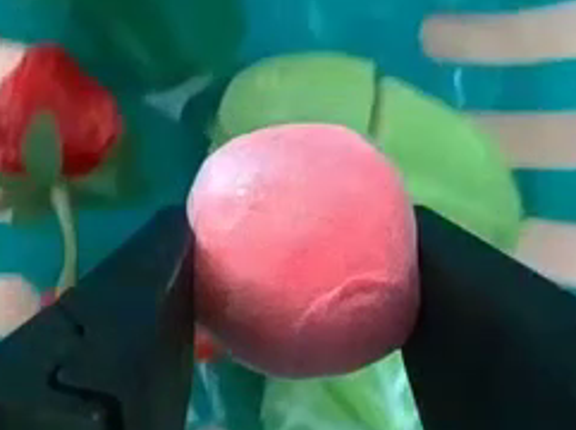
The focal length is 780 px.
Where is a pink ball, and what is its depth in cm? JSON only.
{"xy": [304, 225], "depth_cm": 9.5}
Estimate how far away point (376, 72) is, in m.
0.17
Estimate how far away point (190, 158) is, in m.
0.18
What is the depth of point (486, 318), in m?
0.08
